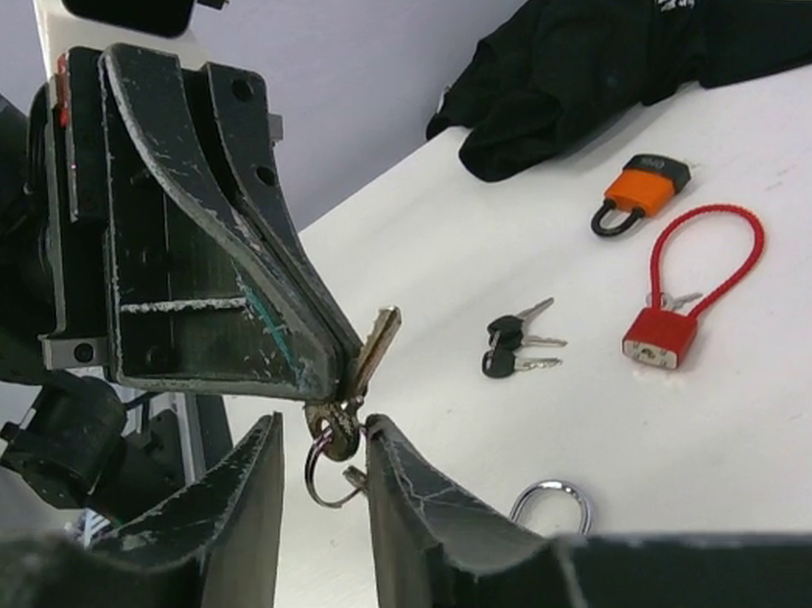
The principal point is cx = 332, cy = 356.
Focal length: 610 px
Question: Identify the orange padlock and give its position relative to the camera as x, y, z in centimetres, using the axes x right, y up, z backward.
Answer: 23.5, 13.0, -44.2

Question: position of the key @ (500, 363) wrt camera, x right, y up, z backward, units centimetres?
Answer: 11.7, -0.5, -42.6

